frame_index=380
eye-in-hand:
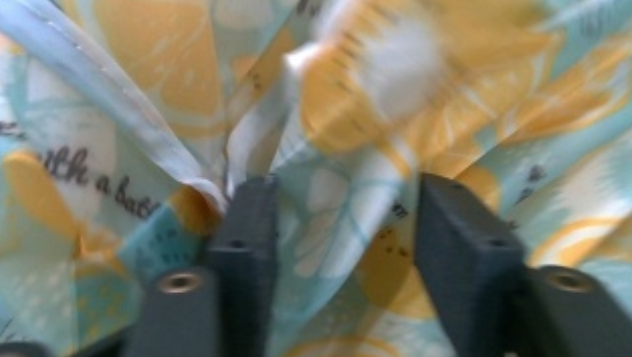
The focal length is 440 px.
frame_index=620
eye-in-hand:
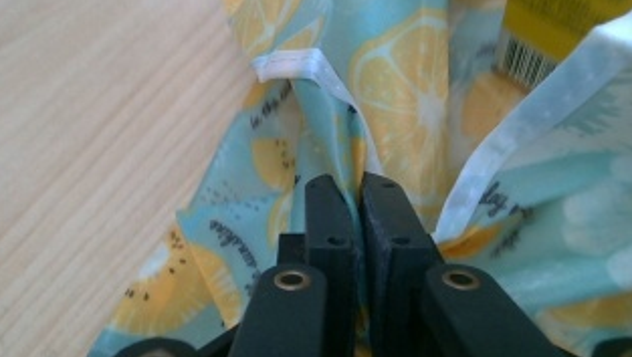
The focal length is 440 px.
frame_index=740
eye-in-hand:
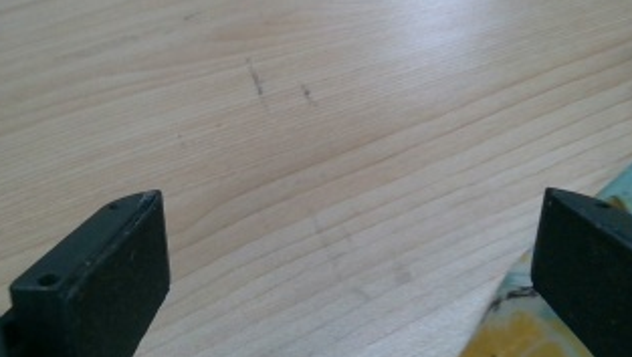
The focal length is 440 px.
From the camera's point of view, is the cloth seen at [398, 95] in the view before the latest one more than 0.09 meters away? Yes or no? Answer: Yes.
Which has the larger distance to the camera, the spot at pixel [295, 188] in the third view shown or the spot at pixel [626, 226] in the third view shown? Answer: I'd go with the spot at pixel [295, 188] in the third view shown.
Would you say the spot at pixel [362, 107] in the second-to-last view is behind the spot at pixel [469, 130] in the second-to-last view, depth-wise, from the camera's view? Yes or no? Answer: No.
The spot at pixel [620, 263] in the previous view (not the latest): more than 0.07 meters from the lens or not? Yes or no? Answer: Yes.
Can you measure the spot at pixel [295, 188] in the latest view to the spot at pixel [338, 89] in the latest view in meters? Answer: 0.059 meters
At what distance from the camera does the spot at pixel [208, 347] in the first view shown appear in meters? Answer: It's roughly 0.054 meters from the lens.
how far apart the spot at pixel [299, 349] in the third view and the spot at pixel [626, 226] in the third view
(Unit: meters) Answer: Roughly 0.100 meters in a straight line.
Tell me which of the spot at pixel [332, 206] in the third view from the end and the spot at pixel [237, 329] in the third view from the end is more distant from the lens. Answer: The more distant is the spot at pixel [332, 206] in the third view from the end.
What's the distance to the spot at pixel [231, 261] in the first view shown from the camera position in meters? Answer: That's 0.071 meters.
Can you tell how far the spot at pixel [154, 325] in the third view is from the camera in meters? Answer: Roughly 0.150 meters.
